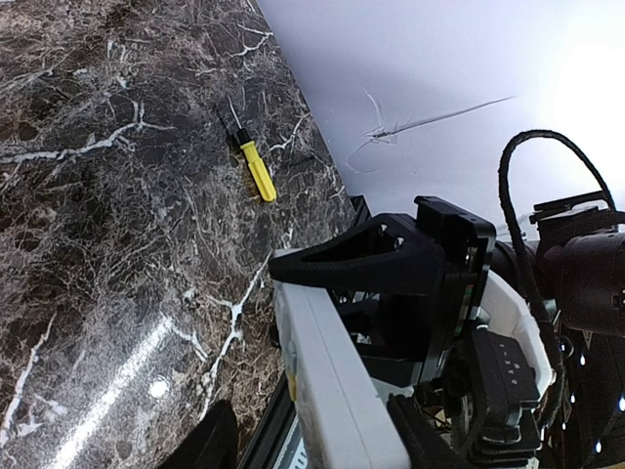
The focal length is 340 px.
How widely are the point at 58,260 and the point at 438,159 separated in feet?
2.232

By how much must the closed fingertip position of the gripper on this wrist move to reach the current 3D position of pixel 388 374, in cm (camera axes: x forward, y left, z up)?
(6.9, -4.1, -1.9)

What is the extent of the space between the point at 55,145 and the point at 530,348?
322 mm

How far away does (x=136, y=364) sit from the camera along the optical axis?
0.238 m

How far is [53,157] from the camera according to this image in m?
0.205

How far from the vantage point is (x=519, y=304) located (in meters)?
0.123

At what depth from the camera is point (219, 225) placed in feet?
1.181

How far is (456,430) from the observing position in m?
0.105

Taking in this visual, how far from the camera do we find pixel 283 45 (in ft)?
2.032

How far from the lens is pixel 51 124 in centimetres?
20.4

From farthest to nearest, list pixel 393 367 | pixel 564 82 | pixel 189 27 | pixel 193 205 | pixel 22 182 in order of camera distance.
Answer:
pixel 564 82
pixel 189 27
pixel 193 205
pixel 22 182
pixel 393 367

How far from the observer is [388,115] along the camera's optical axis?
64.6 centimetres

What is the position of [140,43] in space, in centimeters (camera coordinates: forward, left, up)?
(29.1, 17.7, 20.7)

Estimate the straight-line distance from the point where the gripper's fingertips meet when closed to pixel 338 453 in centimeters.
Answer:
2.7

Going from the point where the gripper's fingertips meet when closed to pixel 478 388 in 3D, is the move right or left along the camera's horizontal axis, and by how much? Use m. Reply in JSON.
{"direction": "right", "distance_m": 0.055}

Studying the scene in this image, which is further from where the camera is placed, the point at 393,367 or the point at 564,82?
the point at 564,82

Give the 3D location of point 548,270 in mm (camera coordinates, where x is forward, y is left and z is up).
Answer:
(164, -146, -21)

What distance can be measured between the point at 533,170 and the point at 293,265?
0.687 metres

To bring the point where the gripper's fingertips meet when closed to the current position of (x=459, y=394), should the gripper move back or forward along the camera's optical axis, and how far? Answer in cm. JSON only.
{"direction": "forward", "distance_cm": 1.8}

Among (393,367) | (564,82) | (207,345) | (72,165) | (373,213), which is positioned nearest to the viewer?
(393,367)

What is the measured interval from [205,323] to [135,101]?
0.231 meters

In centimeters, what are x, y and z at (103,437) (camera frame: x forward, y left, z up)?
(19.2, 15.4, -15.4)

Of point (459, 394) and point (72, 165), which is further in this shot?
point (72, 165)

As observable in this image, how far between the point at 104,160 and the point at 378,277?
24.2 centimetres

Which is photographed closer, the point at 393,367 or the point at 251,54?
the point at 393,367

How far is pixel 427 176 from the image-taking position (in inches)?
27.21

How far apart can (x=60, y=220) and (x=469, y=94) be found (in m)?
0.675
